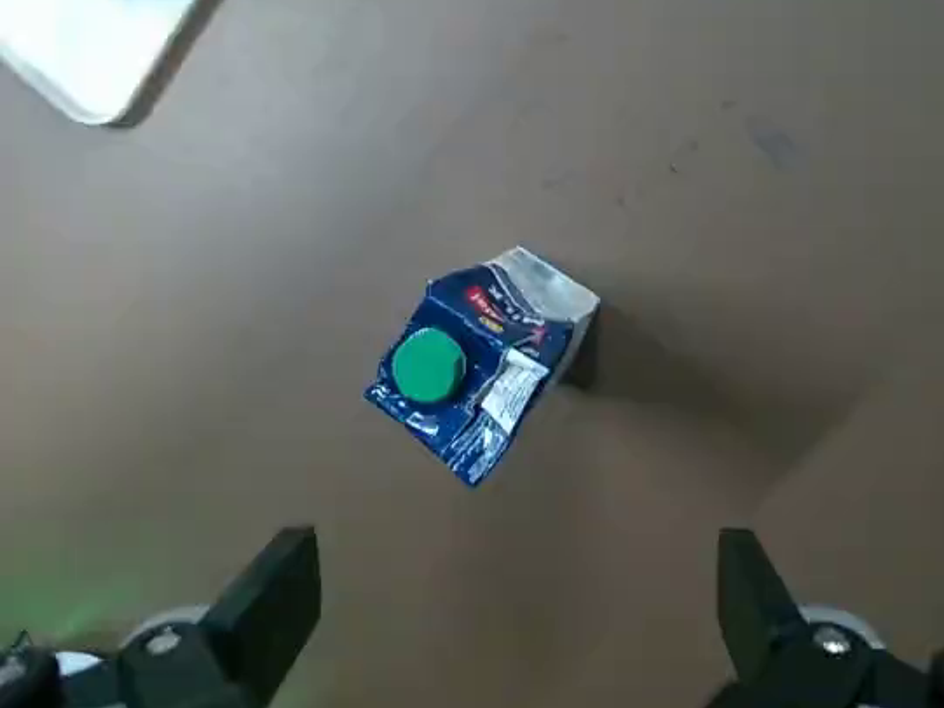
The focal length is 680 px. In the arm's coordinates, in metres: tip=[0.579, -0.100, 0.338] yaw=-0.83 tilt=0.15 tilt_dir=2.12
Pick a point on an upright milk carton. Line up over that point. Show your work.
Upright milk carton: at (468, 372)
Where the gripper would land: (618, 334)
Gap right in the image ~ -0.057 m
Gap up in the image ~ 0.007 m (as if seen from straight overhead; perspective puts the point's pixel below the landing spot)
Image right, in the arm's axes = (cos(yaw), sin(yaw)) = (cos(-0.83), sin(-0.83)) = (0.675, -0.738)
Image up, in the arm's axes = (-sin(yaw), cos(yaw)) = (0.738, 0.675)
Move = gap right * image right + gap up * image up = -0.057 * (0.675, -0.738) + 0.007 * (0.738, 0.675) = (-0.033, 0.047) m
Target = tip + move = (0.579, -0.100) + (-0.033, 0.047) = (0.546, -0.053) m
Distance to move = sqrt((-0.033)**2 + 0.047**2) = 0.057 m
Lined up before moving (within 0.02 m)? 0.057 >= 0.02, so no
